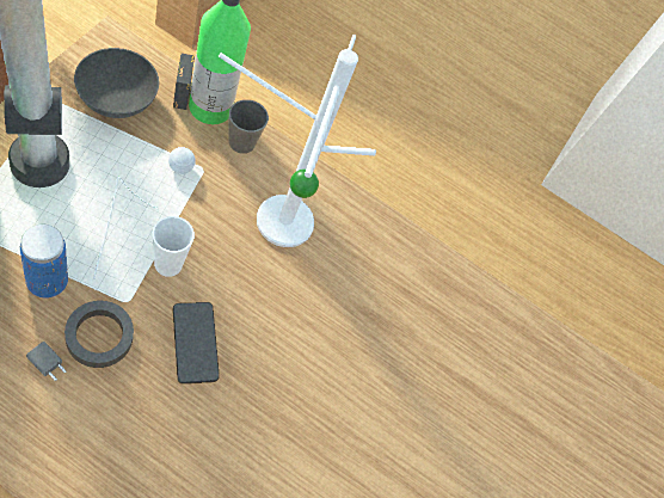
Input: How far from the camera would you say the ball seen at (182, 160) is (feet)? Roughly is fine. Tell me briefly.
Output: 5ft or so.
Input: What's the range from the camera to the charger seen at (44, 360) (feet)? Roughly is fine. Tell me briefly.
Output: Looks like 4ft.
Input: Compare the depth of the spot at pixel (160, 34) and the spot at pixel (147, 473). Which is farther? Tell me briefly.
Output: Probably the spot at pixel (160, 34).
Input: Where along the depth axis is the spot at pixel (553, 194), counting from the camera (feet)? Roughly is fine. Tell me briefly.
Output: The spot at pixel (553, 194) sits about 9ft away.
Input: I'm trying to figure out if the spot at pixel (343, 327) or the spot at pixel (307, 172) is closer to the camera. Which? Tell me briefly.
Output: The spot at pixel (307, 172) is in front.
Input: Not the pixel distance, the real one: how far is the spot at pixel (108, 305) from the spot at pixel (160, 34) (feet)? Roughly is fine. Tell me briefly.
Output: Roughly 5ft in a straight line.
